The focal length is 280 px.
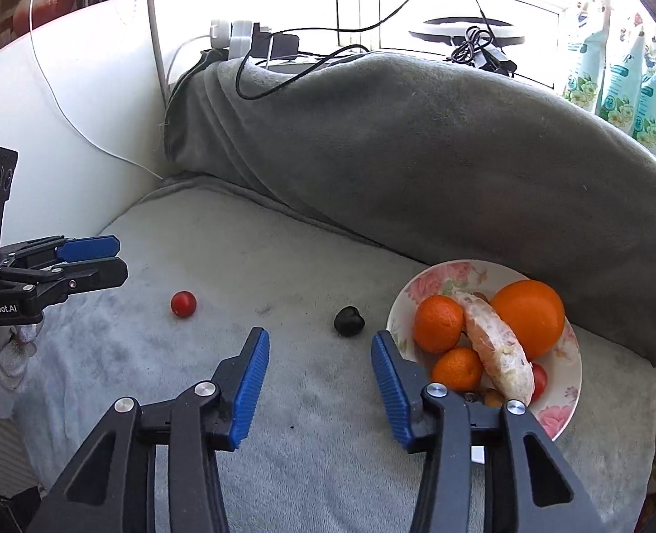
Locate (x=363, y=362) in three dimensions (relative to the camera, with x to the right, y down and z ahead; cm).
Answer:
(2.8, 7.4, 20.5)

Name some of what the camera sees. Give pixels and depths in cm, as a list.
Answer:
- plate [424, 276]: 22.5 cm
- pale peeled citrus segment [499, 351]: 14.6 cm
- red tomato [183, 304]: 23.0 cm
- dark fruit [348, 320]: 21.6 cm

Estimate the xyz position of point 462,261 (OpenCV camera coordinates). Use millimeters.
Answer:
(123, -5, 235)

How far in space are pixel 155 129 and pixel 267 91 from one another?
0.320 metres

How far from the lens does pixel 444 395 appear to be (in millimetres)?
70

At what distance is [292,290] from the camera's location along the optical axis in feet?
0.852

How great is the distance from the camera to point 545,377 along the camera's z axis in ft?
0.487

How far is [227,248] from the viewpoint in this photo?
307 mm

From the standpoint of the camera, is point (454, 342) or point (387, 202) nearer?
point (454, 342)

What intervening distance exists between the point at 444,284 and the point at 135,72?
0.543m

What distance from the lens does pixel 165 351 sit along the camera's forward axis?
21.0cm

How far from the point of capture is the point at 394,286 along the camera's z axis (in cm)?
25.9

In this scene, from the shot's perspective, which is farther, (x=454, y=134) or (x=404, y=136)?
(x=404, y=136)

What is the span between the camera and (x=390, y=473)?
142mm

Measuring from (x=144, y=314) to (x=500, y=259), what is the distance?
1.173 feet

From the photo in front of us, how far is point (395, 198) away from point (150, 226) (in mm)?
337

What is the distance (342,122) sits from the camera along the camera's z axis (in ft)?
0.711

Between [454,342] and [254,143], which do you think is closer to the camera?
[454,342]
